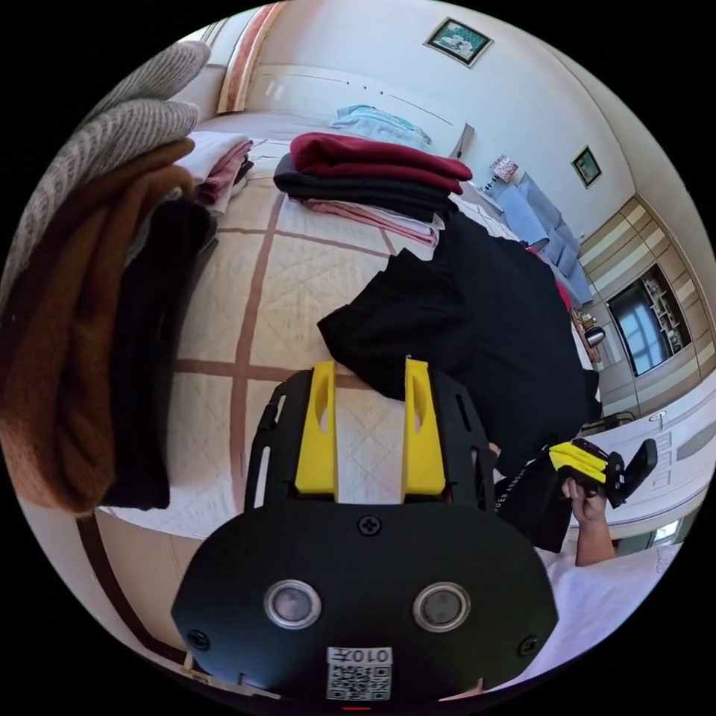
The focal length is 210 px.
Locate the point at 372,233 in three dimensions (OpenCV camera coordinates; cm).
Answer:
(2.1, -22.2, 31.2)

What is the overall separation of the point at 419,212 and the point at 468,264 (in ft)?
0.497

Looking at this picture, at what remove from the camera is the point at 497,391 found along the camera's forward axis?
0.259 meters

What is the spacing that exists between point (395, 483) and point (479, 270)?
0.441 meters

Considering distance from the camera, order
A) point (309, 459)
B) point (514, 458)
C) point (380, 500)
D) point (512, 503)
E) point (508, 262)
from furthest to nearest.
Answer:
point (508, 262)
point (512, 503)
point (514, 458)
point (380, 500)
point (309, 459)

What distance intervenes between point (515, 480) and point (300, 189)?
0.721m

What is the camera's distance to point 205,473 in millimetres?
128

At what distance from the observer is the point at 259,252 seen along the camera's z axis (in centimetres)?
21.7

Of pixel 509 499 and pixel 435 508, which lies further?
pixel 509 499

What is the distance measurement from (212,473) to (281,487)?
125 mm

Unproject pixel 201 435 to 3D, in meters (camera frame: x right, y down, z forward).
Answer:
(-0.130, 0.057, 0.136)

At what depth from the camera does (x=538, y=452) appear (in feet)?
1.025

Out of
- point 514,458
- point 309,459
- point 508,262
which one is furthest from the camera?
point 508,262

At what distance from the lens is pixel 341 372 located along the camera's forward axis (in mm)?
198

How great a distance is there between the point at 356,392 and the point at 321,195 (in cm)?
29.7

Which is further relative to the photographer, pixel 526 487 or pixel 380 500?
pixel 526 487

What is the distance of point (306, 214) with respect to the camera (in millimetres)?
278

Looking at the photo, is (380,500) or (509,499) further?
(509,499)

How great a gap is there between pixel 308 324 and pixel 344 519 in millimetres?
181

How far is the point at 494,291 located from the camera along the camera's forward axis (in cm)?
37.1

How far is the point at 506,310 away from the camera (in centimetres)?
35.8

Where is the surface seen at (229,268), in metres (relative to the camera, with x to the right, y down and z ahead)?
(-0.149, -0.111, 0.196)

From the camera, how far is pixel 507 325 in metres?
0.333
